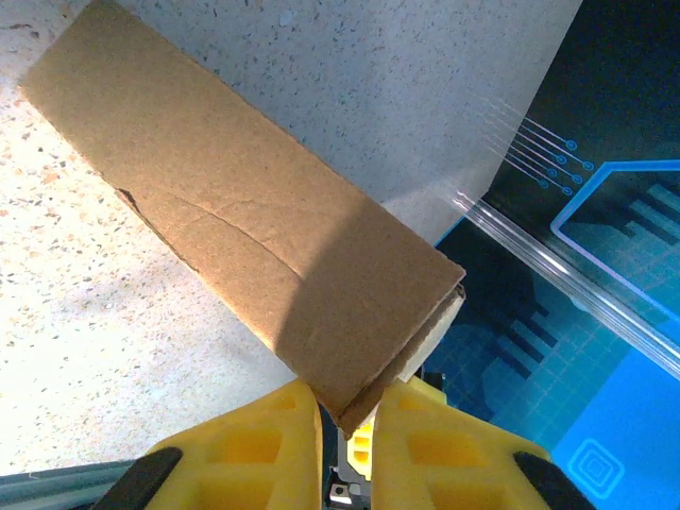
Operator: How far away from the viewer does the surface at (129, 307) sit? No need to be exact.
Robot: About 24 cm.
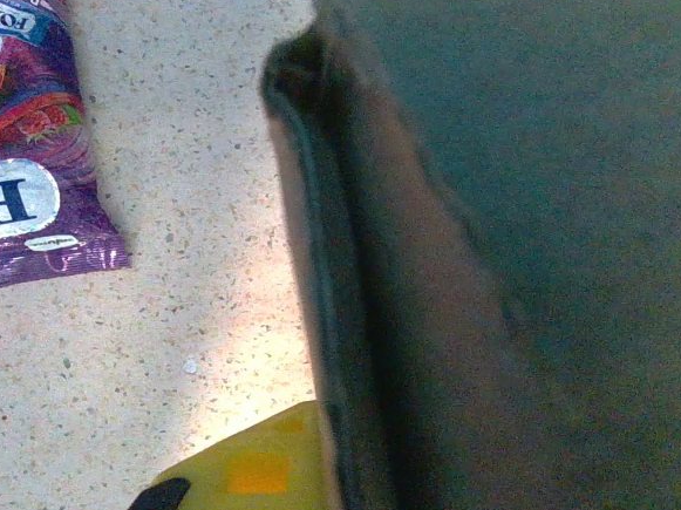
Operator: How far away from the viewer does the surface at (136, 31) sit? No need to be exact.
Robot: About 25 cm.
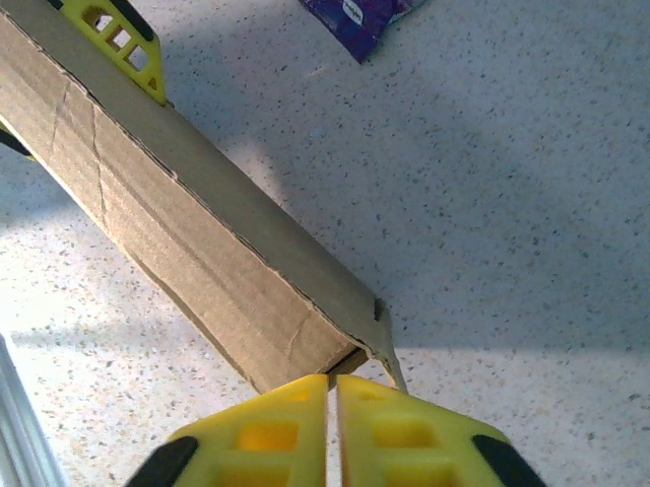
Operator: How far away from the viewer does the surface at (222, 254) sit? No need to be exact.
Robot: About 12 cm.
